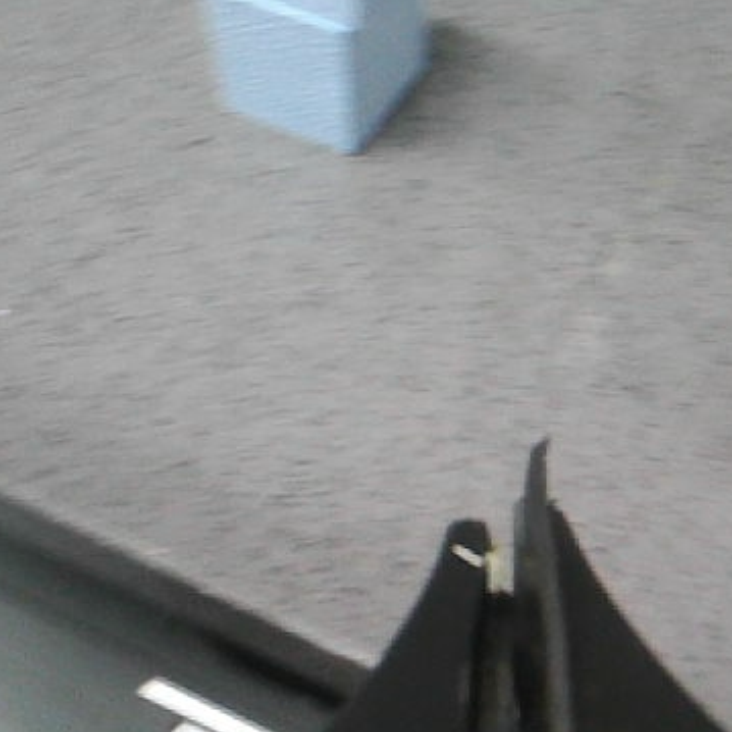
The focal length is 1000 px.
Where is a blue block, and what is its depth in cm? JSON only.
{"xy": [319, 78], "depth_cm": 37.2}
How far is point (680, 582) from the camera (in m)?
0.30
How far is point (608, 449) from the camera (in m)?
0.32
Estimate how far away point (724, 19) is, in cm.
46.2
